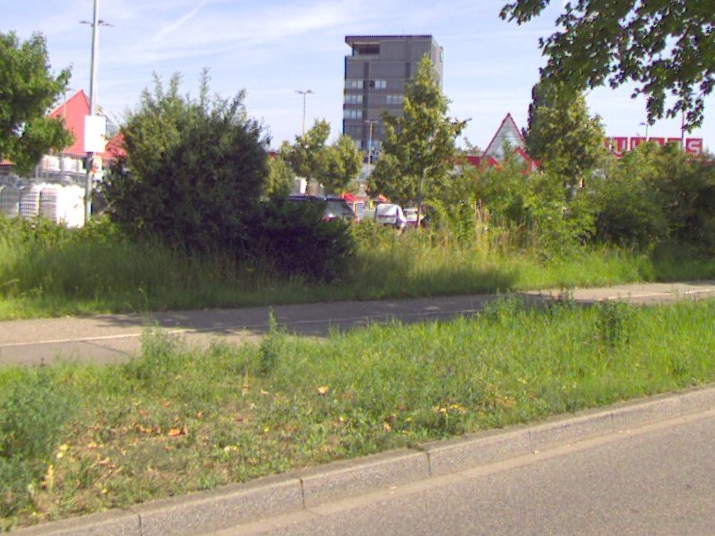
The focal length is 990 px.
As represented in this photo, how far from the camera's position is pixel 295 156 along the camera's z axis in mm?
50899

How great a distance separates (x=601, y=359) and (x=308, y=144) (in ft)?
142

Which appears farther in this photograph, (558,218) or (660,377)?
(558,218)

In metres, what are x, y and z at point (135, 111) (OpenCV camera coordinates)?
(-3.88, -2.62, 16.94)

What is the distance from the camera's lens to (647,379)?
833 cm

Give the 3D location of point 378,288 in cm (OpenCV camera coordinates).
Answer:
(34, 33, 1735)

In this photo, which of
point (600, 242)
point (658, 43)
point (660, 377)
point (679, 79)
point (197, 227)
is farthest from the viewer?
point (600, 242)

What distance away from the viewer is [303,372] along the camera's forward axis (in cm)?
806

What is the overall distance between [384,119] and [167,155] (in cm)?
1529

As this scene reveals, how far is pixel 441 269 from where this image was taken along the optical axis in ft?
61.4

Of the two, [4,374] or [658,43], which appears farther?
[658,43]

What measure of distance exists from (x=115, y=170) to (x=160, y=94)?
152cm

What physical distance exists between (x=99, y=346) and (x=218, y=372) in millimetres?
2545

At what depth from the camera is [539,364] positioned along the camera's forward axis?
879cm

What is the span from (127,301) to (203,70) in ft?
16.0

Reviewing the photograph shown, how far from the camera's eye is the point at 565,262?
2193cm

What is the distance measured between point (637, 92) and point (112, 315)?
28.2ft

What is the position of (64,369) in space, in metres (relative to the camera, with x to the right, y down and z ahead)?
(-2.52, 0.83, 8.38)

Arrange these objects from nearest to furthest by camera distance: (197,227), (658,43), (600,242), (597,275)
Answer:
(658,43)
(197,227)
(597,275)
(600,242)

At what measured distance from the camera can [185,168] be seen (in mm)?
16466

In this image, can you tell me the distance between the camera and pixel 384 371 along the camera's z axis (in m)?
6.94

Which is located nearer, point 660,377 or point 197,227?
point 660,377

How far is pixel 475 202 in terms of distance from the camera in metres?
24.1
